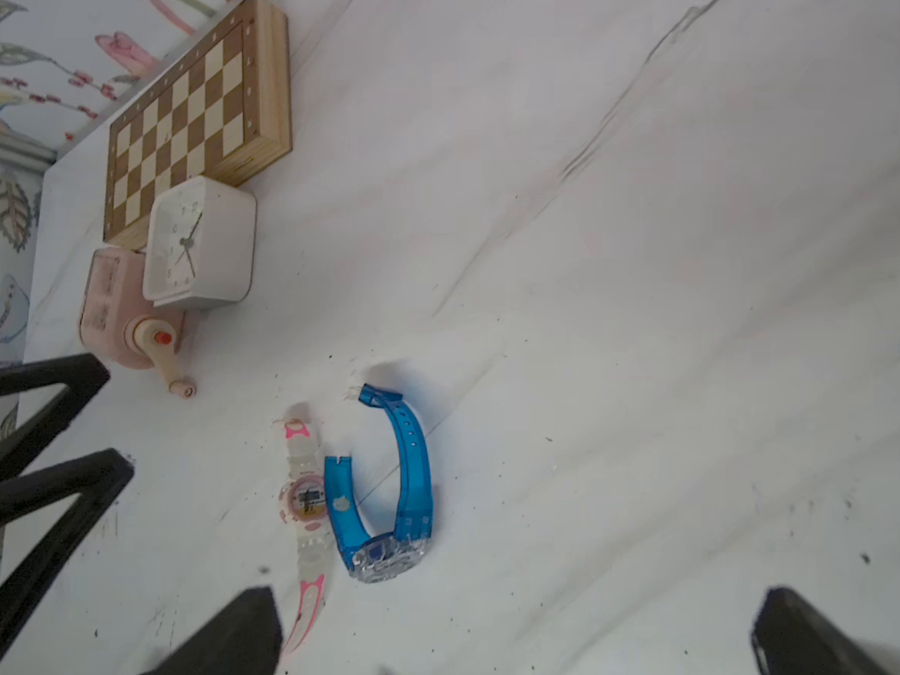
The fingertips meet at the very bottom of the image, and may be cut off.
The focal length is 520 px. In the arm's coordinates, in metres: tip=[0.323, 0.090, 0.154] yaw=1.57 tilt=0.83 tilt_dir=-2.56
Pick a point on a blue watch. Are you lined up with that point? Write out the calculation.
Blue watch: pixel (413, 479)
Spot straight below the gripper: (689, 525)
Gap right in the image: about -0.135 m
Gap up in the image: about 0.013 m
Image right, in the arm's axes = (cos(yaw), sin(yaw)) = (cos(1.57), sin(1.57)) = (0.001, 1.000)
Image up, in the arm's axes = (-sin(yaw), cos(yaw)) = (-1.000, 0.001)
Move = gap right * image right + gap up * image up = -0.135 * (0.001, 1.000) + 0.013 * (-1.000, 0.001) = (-0.013, -0.135) m
Goal = tip + move = (0.323, 0.090) + (-0.013, -0.135) = (0.310, -0.045) m
Length of the move = sqrt((-0.013)^2 + (-0.135)^2) = 0.136 m
Lined up (within 0.02 m)? 0.136 >= 0.02, so no
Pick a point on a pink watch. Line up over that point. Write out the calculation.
Pink watch: pixel (304, 504)
Spot straight below the gripper: (689, 525)
Gap right in the image: about -0.217 m
Gap up in the image: about -0.003 m
Image right, in the arm's axes = (cos(yaw), sin(yaw)) = (cos(1.57), sin(1.57)) = (0.001, 1.000)
Image up, in the arm's axes = (-sin(yaw), cos(yaw)) = (-1.000, 0.001)
Move = gap right * image right + gap up * image up = -0.217 * (0.001, 1.000) + (-0.003) * (-1.000, 0.001) = (0.003, -0.217) m
Goal = tip + move = (0.323, 0.090) + (0.003, -0.217) = (0.326, -0.127) m
Length of the move = sqrt(0.003^2 + (-0.217)^2) = 0.217 m
Lined up before moving (within 0.02 m)? 0.217 >= 0.02, so no
